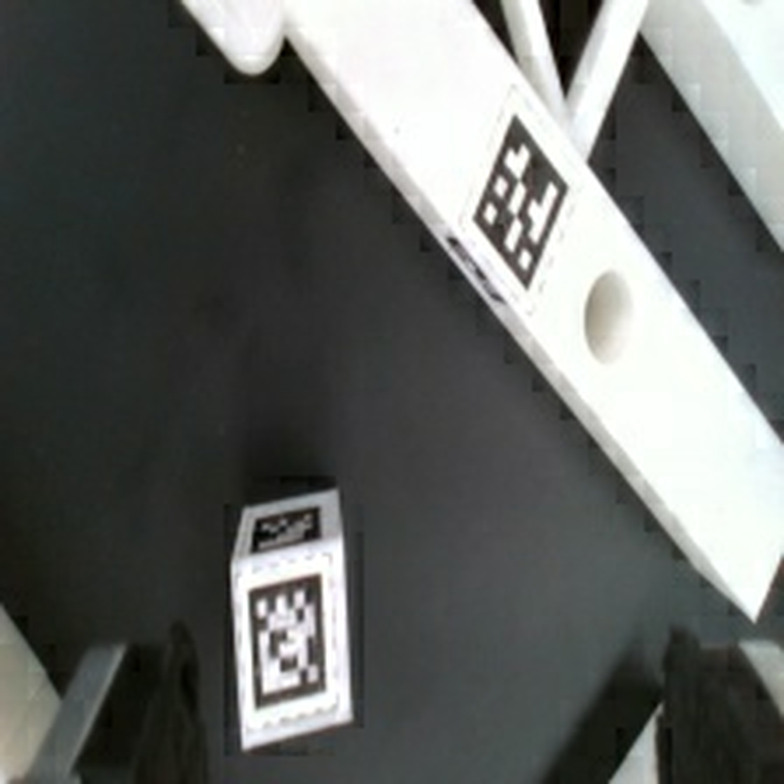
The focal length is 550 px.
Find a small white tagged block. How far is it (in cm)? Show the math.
Position in the image: (288, 558)
Opposite edges: (237, 622), (345, 616)
Apparent size = sqrt((345 - 237)**2 + (622 - 616)**2) = 108 px
Real size ~ 2.9 cm
Distance from the camera = focal length * real size / apparent size = 550 * 2.9 / 108 = 14.8 cm
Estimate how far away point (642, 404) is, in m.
0.164
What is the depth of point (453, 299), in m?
0.182
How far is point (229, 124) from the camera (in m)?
0.167
